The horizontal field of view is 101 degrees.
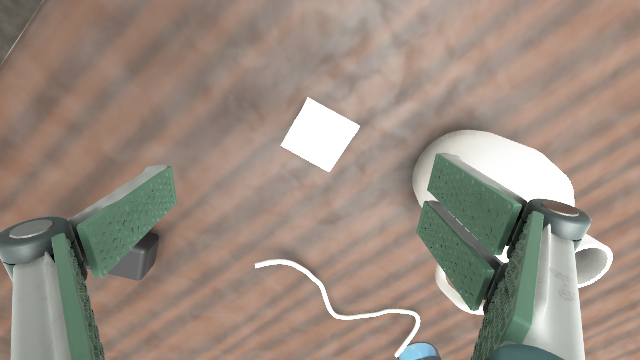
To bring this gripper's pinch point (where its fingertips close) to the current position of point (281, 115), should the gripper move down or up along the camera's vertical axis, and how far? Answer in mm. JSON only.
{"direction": "up", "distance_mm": 73}

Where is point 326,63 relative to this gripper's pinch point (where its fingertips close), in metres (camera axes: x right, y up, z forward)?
(0.017, 0.119, 0.081)

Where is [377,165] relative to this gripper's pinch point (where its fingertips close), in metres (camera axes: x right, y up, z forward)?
(0.076, 0.023, 0.126)

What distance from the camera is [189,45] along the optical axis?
0.805 ft

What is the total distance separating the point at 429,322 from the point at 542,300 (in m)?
0.414

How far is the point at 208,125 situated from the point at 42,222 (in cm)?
18.9

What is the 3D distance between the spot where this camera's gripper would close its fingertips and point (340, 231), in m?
0.174

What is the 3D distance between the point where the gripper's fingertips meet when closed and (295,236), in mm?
173

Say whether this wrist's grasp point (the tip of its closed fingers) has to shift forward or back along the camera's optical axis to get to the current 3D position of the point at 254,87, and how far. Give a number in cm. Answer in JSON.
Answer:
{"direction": "forward", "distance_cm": 8.7}

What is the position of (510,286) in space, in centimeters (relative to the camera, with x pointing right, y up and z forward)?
(5.2, -2.9, 7.3)

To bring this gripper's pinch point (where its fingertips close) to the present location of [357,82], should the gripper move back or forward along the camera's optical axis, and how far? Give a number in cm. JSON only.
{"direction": "forward", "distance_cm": 8.9}

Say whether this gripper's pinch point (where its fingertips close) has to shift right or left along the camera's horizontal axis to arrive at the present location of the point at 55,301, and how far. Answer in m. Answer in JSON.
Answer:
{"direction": "left", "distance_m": 0.061}

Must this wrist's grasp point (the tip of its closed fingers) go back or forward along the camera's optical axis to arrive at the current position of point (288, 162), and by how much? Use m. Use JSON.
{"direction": "forward", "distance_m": 0.120}

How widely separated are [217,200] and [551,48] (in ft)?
1.251

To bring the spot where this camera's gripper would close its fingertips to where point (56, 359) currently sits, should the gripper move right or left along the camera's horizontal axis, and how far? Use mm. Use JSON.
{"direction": "left", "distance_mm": 48}

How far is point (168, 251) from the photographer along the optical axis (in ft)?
1.101

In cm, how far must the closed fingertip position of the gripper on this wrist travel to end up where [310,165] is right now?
12.5

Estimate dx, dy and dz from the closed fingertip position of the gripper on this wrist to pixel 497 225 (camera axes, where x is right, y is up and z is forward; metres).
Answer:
(0.088, -0.013, -0.059)

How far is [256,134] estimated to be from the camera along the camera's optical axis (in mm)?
281

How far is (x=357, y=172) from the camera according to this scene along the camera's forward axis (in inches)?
11.96
